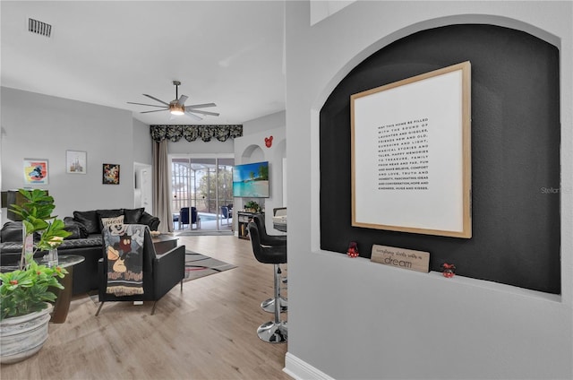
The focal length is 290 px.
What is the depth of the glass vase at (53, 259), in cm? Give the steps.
Opposite edges: (53, 249), (52, 266)
Real span ≈ 15.7 cm
Span in pixels = √((53 - 52)² + (266 - 249)²) = 17 px
Depth = focal length × real span / span in pixels = 290 × 15.7 / 17 = 267.8 cm
